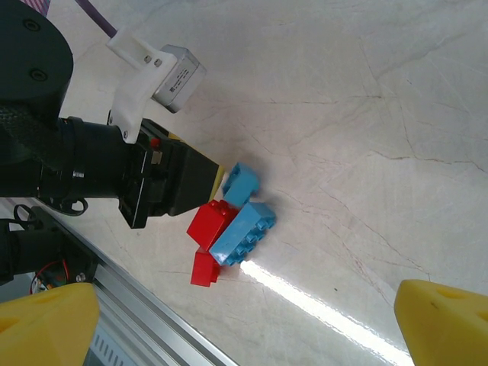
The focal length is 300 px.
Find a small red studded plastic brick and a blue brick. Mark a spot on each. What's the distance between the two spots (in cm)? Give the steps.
Small red studded plastic brick: at (206, 272), depth ≈ 28.7 cm
Blue brick: at (241, 236), depth ≈ 26.9 cm
Gap across the image ≈ 5.0 cm
Depth gap = 28.7 - 26.9 = 1.8 cm
Total distance = √(gap across the image² + depth gap²) = √(5.0² + 1.8²) = 5.3 cm
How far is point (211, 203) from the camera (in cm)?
29.3
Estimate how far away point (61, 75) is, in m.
0.134
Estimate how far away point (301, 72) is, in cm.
28.5
